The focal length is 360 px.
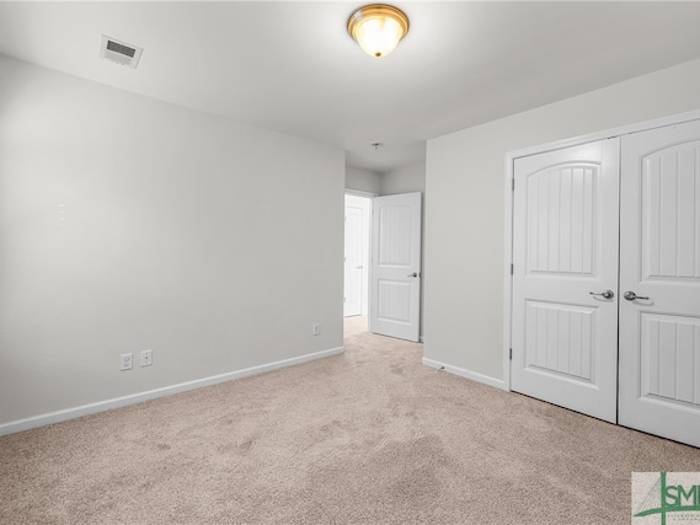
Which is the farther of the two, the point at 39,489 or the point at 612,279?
the point at 612,279

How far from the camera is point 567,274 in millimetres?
2790

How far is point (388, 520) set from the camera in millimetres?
1616

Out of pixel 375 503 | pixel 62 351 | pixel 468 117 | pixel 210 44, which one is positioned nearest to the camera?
pixel 375 503

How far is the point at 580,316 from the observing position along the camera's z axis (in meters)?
2.71

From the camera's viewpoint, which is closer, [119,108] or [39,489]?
[39,489]

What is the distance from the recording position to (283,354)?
382cm

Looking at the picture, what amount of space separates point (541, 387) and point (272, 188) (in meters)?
3.09

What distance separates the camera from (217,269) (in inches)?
132

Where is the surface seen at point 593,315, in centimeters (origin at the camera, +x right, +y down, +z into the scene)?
(185, 40, 264)

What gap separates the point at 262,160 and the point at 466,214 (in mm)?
2097

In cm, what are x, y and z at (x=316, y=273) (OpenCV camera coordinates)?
(-37, 13, 409)

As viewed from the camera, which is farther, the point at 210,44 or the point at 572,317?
the point at 572,317

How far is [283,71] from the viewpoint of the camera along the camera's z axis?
2.47 metres

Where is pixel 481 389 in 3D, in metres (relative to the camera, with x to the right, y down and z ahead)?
(1.19, 1.14, 3.17)

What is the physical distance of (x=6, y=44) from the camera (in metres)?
2.25

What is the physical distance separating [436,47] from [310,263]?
8.22ft

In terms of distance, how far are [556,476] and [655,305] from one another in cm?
136

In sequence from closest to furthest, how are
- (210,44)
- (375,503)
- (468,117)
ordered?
(375,503), (210,44), (468,117)

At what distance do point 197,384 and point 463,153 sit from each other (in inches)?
129

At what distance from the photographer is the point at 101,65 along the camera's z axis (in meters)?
2.47

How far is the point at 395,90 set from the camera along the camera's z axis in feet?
8.79

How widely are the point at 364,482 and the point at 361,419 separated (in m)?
0.70
